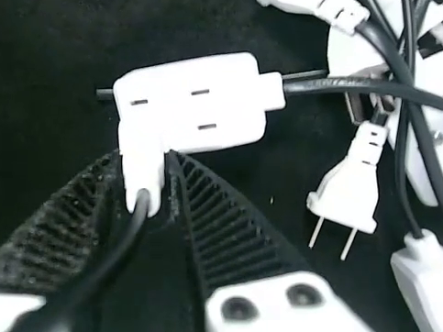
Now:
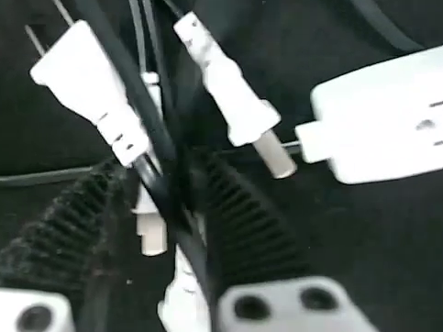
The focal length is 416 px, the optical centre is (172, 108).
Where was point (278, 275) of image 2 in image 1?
on the gripper
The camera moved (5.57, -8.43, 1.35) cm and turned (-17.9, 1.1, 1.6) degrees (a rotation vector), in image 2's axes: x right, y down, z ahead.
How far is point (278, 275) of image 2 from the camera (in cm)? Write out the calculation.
Same point in image 1: it moves with the camera, so can't triangulate
Depth by eye ≈ 8.2 cm
